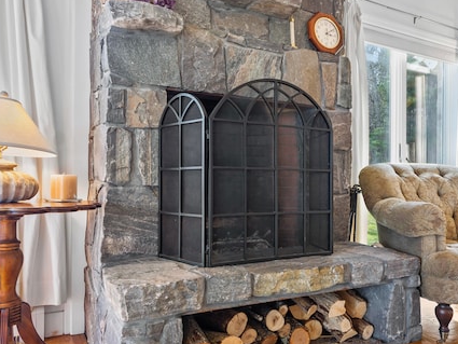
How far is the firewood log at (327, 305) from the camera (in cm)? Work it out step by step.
Opposite edges: (313, 300), (345, 300)
Real size ≈ 15.4 cm
Apparent size = 345 - 313 = 32 px
Focal length ≈ 420 px
Distance = focal length · real size / apparent size = 420 · 15.4 / 32 = 202.1 cm
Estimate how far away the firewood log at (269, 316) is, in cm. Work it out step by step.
Opposite edges: (254, 305), (278, 330)
Real size ≈ 15.7 cm
Apparent size = √((278 - 254)² + (330 - 305)²) = 35 px
Distance = focal length · real size / apparent size = 420 · 15.7 / 35 = 188.4 cm
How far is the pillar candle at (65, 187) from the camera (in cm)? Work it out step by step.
Opposite edges: (49, 187), (77, 187)
Real size ≈ 11.4 cm
Apparent size = 77 - 49 = 28 px
Distance = focal length · real size / apparent size = 420 · 11.4 / 28 = 171.0 cm
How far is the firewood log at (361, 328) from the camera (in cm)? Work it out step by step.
Opposite edges: (354, 328), (374, 328)
Real size ≈ 9.9 cm
Apparent size = 374 - 354 = 20 px
Distance = focal length · real size / apparent size = 420 · 9.9 / 20 = 207.9 cm
